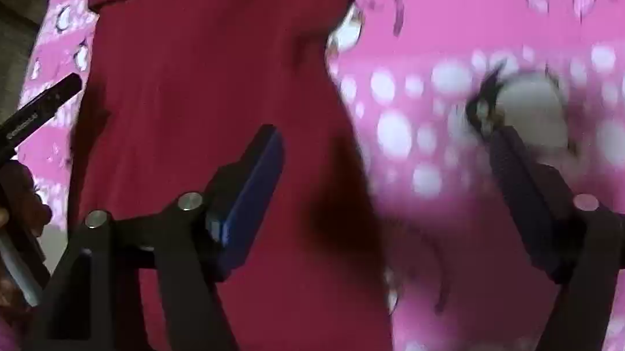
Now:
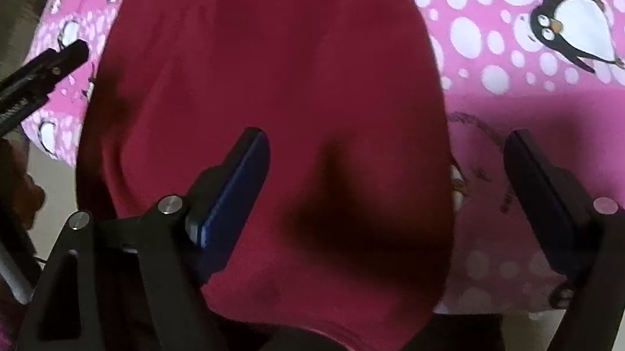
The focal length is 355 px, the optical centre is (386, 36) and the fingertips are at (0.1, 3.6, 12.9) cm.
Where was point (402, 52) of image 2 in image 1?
[328, 154]
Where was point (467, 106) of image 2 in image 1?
[398, 211]
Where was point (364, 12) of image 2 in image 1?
[293, 104]
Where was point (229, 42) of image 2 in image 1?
[177, 129]
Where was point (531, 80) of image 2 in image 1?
[466, 181]
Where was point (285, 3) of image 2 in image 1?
[222, 90]
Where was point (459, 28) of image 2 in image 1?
[386, 126]
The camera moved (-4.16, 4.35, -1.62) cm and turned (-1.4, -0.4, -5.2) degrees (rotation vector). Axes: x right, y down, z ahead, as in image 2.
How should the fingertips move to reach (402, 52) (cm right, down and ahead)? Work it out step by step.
Same point in image 1: (328, 154)
Lens distortion: small
With the camera's turn undone = (328, 154) rotated by (1.4, 0.4, 5.2) degrees = (321, 139)
Parallax in y = 139 - 52 = 87 px
Pixels from centre = 139 - 36 = 103 px
Depth = (focal length * move down - pixels from centre * move ahead) / parallax = (355 * 4.35 - 103 * (-1.62)) / 87 = (1544.25 - (-166.86)) / 87 = 1711.11 / 87 = 19.7 cm
Right of the camera = (x - centre x) * depth / focal length = (402 - 386) * 19.7 / 355 = 0.9 cm
Down from the camera = (y - centre y) * depth / focal length = (52 - 36) * 19.7 / 355 = 0.9 cm
From the fingertips = (right, down, depth) - fingertips = (0.9, 0.9, 19.7) - (0.1, 3.6, 12.9) = (0.8, -2.7, 6.8) cm
Would the fingertips close on that exact spot? no
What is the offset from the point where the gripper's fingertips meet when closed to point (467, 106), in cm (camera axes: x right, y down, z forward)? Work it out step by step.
Same point in image 1: (398, 211)
Lens distortion: too large to triangulate
Estimated depth ~ 17.3 cm
Right of the camera ~ 4.1 cm
Down from the camera ~ 3.6 cm
From the fingertips = (right, down, depth) - fingertips = (4.1, 3.6, 17.3) - (0.1, 3.6, 12.9) = (4.0, 0.0, 4.4) cm
Would the fingertips close on that exact spot? no
